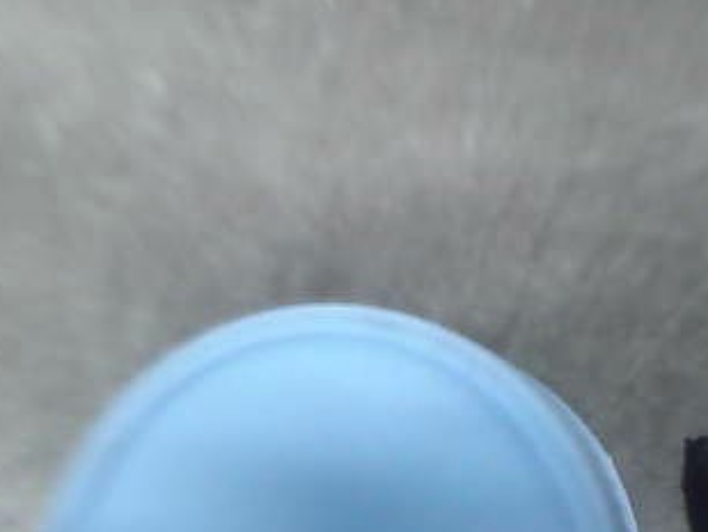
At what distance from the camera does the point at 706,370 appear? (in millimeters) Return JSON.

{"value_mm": 202}

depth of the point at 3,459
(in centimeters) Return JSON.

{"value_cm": 21.6}

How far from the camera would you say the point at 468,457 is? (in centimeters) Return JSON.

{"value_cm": 9.9}

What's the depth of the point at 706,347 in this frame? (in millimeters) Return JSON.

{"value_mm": 203}

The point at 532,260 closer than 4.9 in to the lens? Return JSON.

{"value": false}

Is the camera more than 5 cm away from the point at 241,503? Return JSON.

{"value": true}

